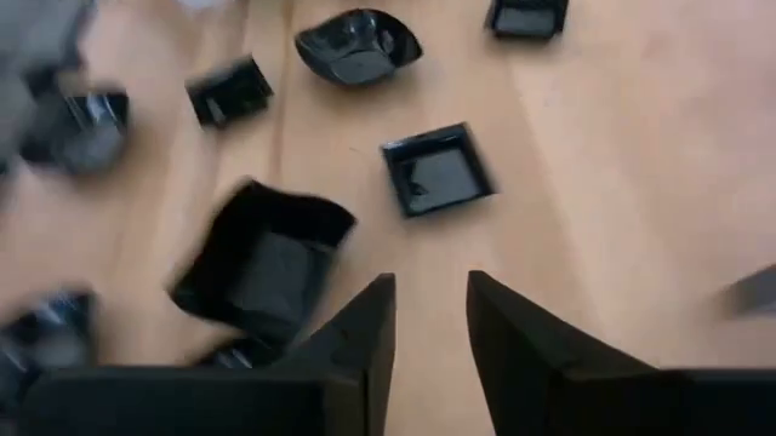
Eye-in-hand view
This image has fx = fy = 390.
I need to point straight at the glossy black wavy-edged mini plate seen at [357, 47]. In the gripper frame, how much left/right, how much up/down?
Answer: left 3.9 cm; up 7.7 cm
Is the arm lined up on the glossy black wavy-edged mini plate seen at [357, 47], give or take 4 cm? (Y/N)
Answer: N
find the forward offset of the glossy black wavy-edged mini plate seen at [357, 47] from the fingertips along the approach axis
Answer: about 25.8 cm
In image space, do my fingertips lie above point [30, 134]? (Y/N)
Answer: N
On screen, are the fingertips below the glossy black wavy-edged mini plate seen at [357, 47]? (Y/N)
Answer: Y
